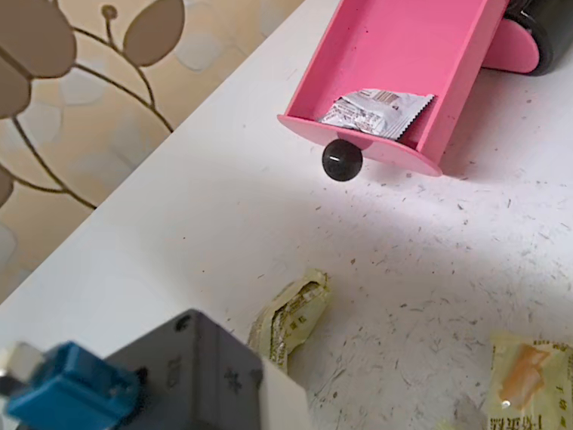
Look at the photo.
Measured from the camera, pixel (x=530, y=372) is 0.232 m away.
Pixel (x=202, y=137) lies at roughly 0.678 m from the camera.
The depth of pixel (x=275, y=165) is 0.538 m.
